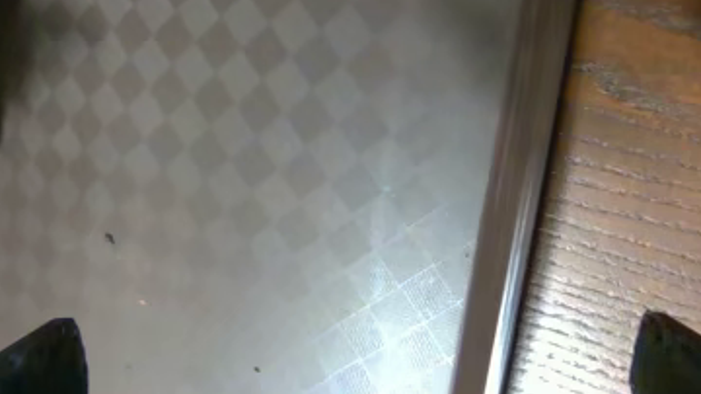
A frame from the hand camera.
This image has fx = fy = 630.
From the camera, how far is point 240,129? Depth: 20.2cm.
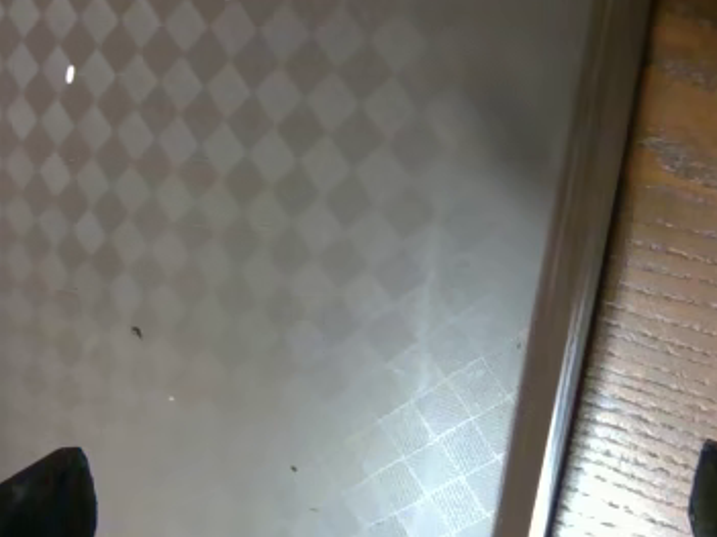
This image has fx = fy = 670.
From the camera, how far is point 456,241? Depth: 17.5cm.
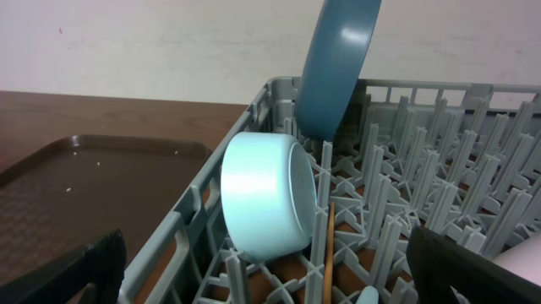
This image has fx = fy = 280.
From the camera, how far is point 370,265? Depth: 26.6cm.
